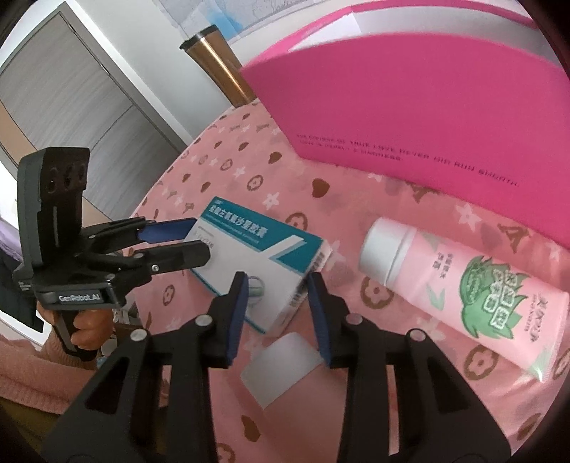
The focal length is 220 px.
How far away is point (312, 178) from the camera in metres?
0.186

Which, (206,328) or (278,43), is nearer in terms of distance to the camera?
(206,328)

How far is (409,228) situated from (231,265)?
0.367 ft

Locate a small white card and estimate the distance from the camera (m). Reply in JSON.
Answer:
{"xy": [281, 367], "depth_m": 0.083}

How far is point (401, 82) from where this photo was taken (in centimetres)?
7.6

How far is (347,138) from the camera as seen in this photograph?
0.142m

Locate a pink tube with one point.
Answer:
[460, 289]

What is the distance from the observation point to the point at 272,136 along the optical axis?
0.263 m

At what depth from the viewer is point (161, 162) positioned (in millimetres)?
1241

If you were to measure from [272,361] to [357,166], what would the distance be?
0.149 meters

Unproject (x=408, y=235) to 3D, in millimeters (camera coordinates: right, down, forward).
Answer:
(60, 5, 87)

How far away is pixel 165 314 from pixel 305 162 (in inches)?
7.92

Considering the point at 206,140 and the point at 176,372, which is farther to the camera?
the point at 206,140

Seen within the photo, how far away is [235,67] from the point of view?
35.3 centimetres

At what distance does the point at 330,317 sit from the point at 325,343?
0.038ft

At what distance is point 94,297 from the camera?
0.279 ft

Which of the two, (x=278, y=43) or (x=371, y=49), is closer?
(x=371, y=49)

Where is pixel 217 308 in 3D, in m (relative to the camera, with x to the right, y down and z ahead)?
(-0.025, 0.036, 0.085)

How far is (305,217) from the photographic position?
167 mm
